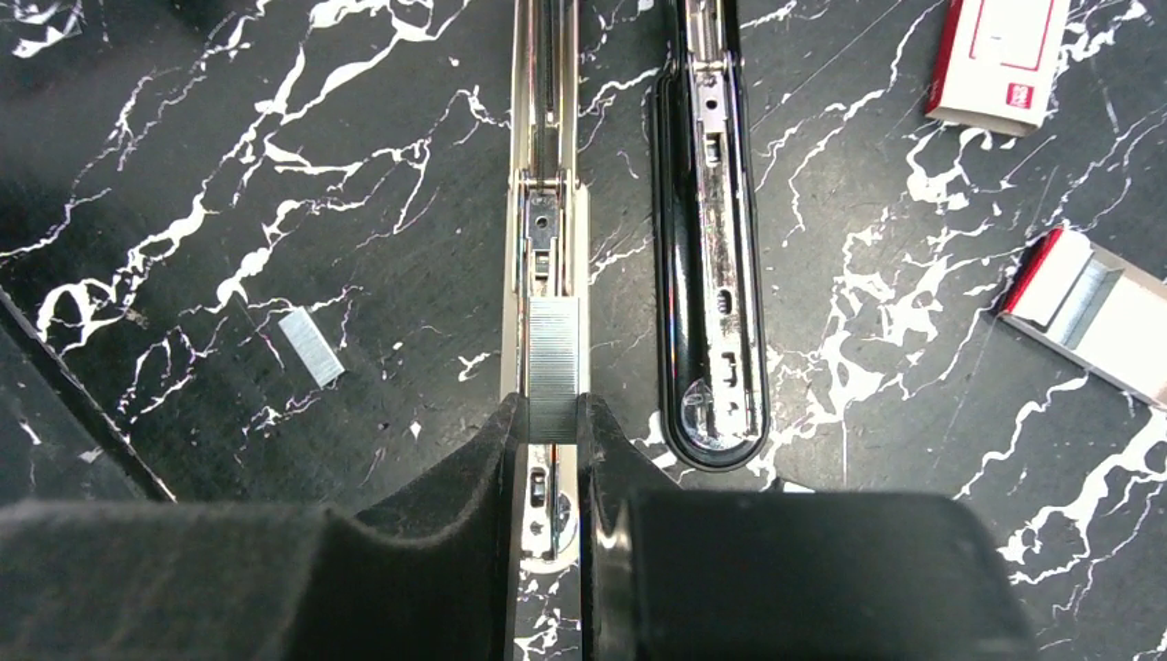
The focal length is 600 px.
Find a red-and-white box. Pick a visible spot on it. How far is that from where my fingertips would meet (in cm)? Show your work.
Where the fingertips would meet: pixel (553, 407), depth ≈ 14.9 cm
Red-and-white box: pixel (1002, 33), depth ≈ 22.5 cm
Forward = object depth − fingertip depth = 22.5 − 14.9 = 7.6 cm
Right of the fingertips ≈ 16.7 cm
Down from the fingertips ≈ -13.3 cm
Straight-line distance = √(forward² + right² + down²) = √(7.6² + 16.7² + (-13.3)²) = 22.7 cm
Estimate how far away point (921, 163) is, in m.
0.23
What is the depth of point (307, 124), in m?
0.25
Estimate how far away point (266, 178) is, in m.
0.25
